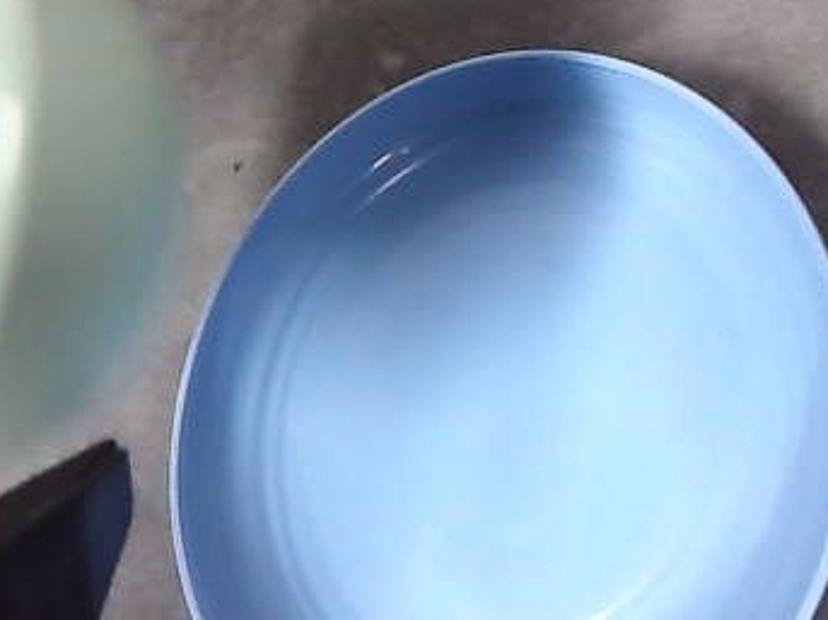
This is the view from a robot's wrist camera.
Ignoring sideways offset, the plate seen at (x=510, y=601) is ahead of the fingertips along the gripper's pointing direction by 5.1 inches.
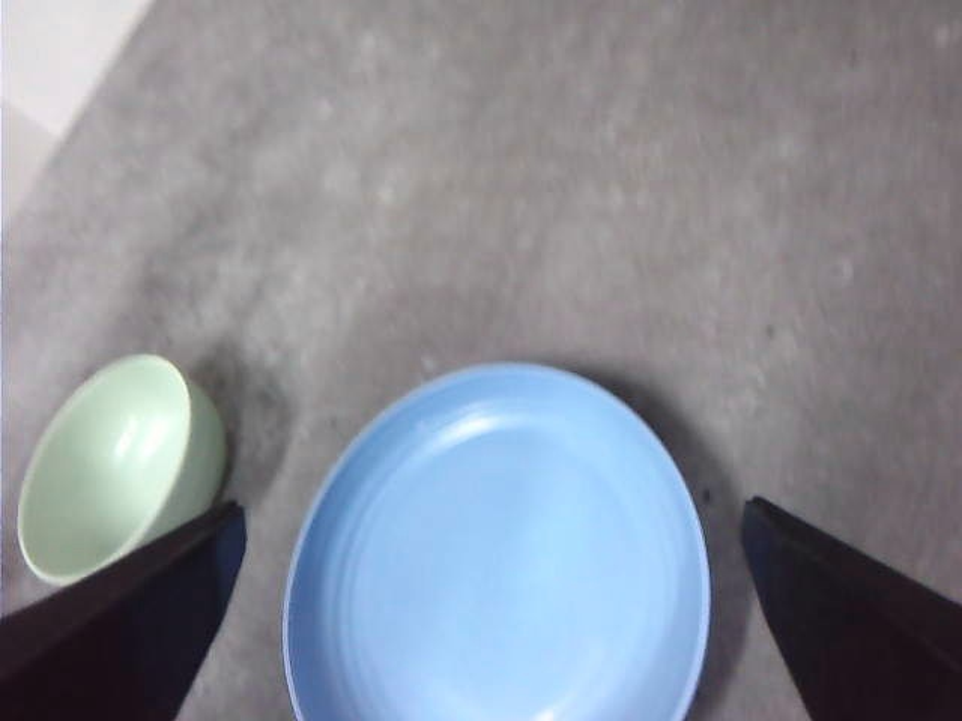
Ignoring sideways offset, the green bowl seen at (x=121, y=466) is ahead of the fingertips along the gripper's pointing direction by 12.0 inches.
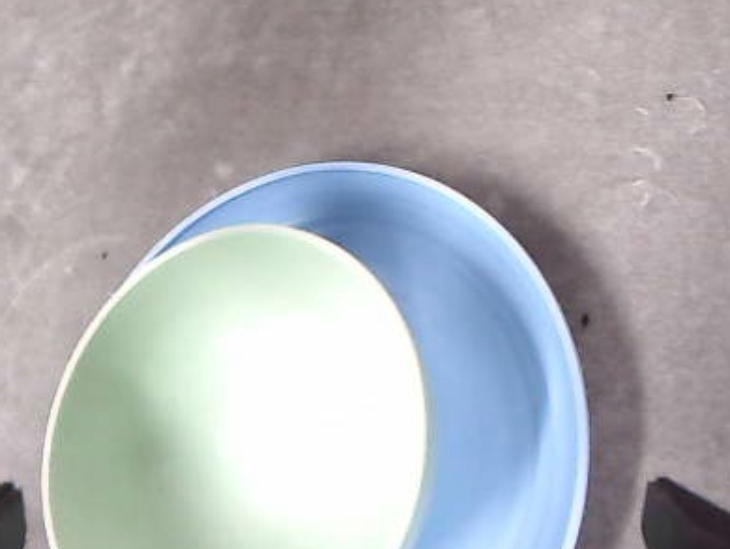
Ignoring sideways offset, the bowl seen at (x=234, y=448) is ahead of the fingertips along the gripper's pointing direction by 5.7 inches.
